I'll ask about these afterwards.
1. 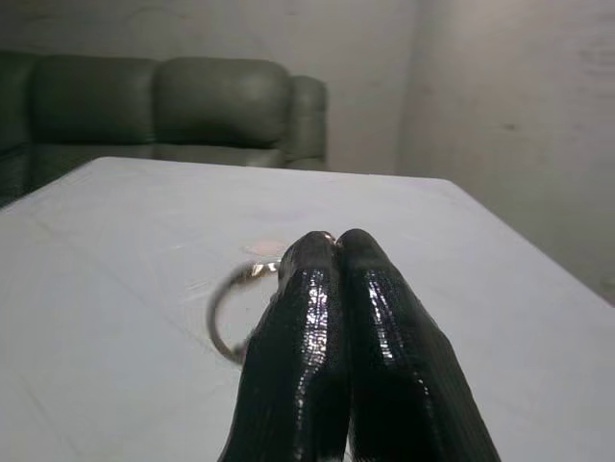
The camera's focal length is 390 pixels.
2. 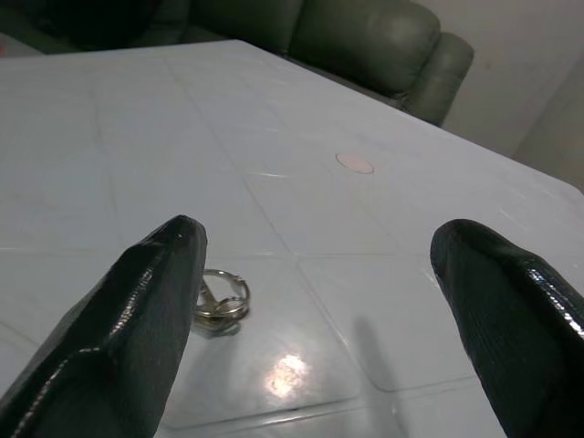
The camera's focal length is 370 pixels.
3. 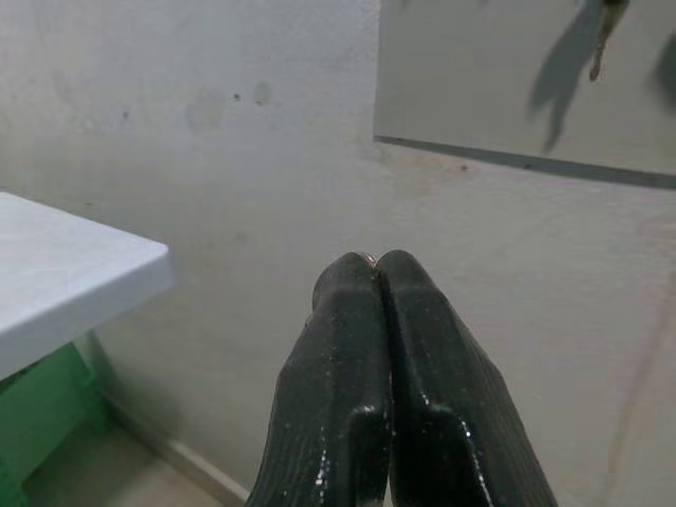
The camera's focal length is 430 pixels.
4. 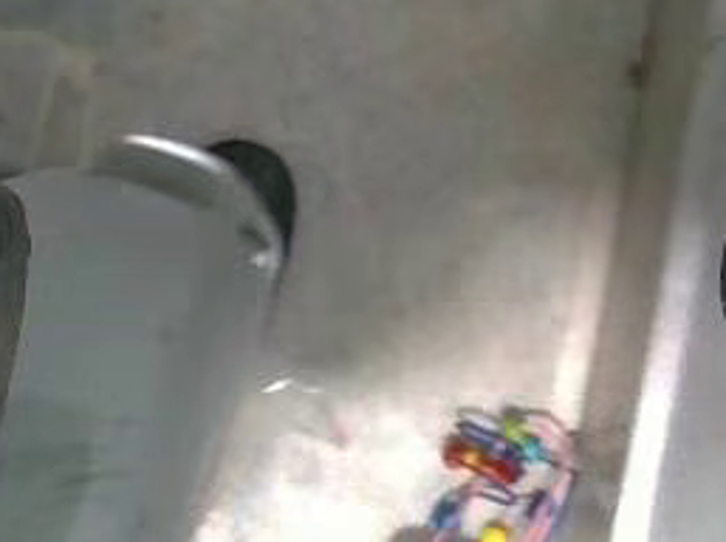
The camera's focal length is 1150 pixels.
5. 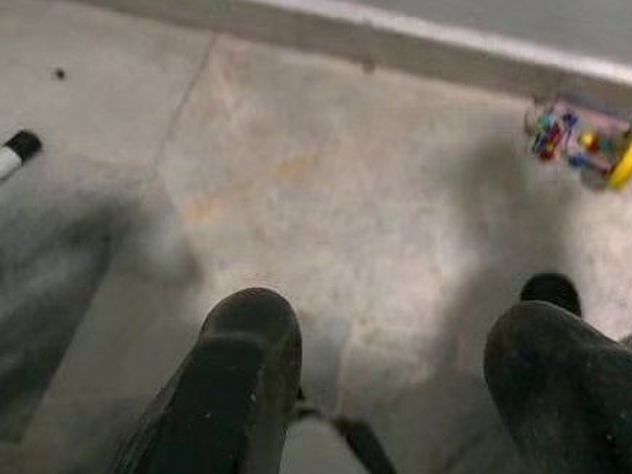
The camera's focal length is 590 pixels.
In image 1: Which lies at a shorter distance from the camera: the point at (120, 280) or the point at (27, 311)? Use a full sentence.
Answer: Comparing the point at (120, 280) and the point at (27, 311), the smaller distance from the camera belongs to the point at (27, 311).
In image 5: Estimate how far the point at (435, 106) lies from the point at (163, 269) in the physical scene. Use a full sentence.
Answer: The estimated distance from the point at (435, 106) to the point at (163, 269) is 353 mm.
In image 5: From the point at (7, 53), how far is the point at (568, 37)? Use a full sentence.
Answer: The 3D distance between the point at (7, 53) and the point at (568, 37) comes to 601 mm.
